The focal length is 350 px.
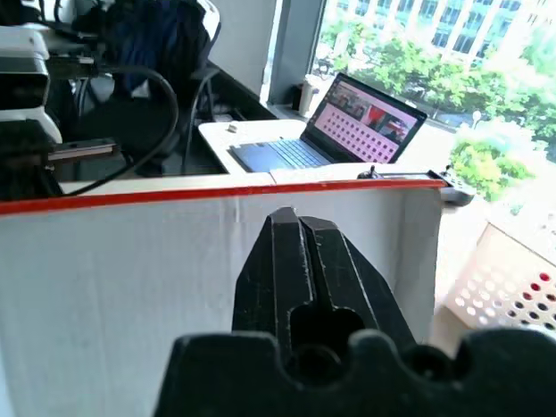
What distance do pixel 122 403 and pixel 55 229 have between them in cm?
11.6

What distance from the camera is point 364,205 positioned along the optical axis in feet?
0.776

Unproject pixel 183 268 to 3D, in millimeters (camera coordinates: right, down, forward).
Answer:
(-58, 37, 215)

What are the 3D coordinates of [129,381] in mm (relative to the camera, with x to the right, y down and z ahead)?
(-91, 107, 214)

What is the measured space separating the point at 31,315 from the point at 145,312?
0.195 feet

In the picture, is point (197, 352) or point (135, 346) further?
point (135, 346)

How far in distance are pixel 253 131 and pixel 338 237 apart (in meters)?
0.994

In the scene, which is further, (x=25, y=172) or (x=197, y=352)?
(x=25, y=172)

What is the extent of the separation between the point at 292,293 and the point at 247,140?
941 millimetres

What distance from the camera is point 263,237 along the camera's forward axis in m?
0.081

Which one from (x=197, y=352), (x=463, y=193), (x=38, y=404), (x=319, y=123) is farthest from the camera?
(x=319, y=123)

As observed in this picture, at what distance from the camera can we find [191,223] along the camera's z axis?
0.207 m

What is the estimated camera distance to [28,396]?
0.195 meters

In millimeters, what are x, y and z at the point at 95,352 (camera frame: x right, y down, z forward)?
(-110, 86, 208)

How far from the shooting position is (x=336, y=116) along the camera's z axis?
927mm

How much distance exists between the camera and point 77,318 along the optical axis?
199 millimetres

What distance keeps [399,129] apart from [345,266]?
80.2cm

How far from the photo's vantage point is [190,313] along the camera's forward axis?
22.3cm

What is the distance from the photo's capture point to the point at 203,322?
8.92 inches

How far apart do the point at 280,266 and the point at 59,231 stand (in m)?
0.155

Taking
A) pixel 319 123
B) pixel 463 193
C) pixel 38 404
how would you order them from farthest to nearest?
pixel 319 123 → pixel 463 193 → pixel 38 404

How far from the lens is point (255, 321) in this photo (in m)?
0.066

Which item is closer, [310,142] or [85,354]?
[85,354]
